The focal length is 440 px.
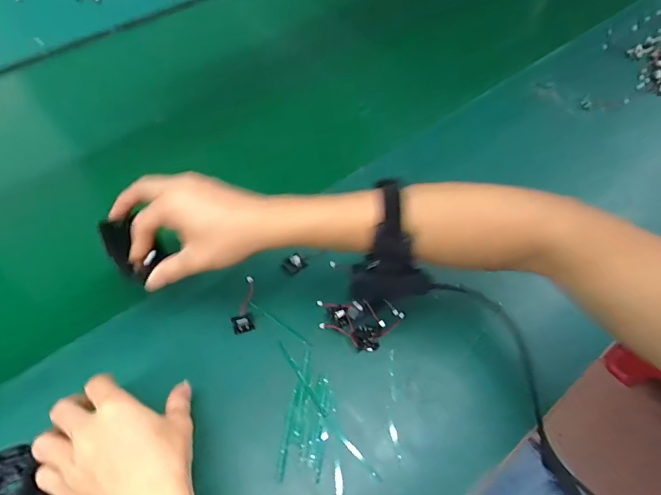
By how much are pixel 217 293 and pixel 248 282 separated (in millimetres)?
37

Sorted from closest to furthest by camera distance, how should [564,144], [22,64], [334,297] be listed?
1. [334,297]
2. [564,144]
3. [22,64]

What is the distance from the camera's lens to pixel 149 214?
1.213ft

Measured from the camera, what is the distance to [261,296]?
47.9 centimetres

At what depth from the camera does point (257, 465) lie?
1.287ft

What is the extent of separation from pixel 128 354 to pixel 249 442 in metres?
0.158

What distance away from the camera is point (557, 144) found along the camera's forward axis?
2.005 feet

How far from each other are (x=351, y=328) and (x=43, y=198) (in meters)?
0.648

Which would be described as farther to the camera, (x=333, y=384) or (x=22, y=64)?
(x=22, y=64)

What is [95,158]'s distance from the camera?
2.608 feet

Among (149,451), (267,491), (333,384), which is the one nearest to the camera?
(149,451)

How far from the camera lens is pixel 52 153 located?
2.524ft

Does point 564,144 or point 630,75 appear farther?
point 630,75

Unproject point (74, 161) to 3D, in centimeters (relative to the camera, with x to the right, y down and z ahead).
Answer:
(-45.8, -15.4, 78.5)

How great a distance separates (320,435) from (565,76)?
0.707m

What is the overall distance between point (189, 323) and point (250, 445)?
0.137m

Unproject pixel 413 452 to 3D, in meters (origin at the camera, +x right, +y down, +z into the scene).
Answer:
(0.075, 0.184, 0.395)

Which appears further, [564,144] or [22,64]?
[22,64]

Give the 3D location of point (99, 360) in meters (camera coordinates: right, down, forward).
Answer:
(-0.236, 0.115, 0.448)

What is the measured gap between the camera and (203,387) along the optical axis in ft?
1.430

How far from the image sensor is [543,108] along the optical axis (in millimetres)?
645

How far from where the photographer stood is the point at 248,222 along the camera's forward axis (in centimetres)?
34.7

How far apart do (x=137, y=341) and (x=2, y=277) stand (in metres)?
0.493
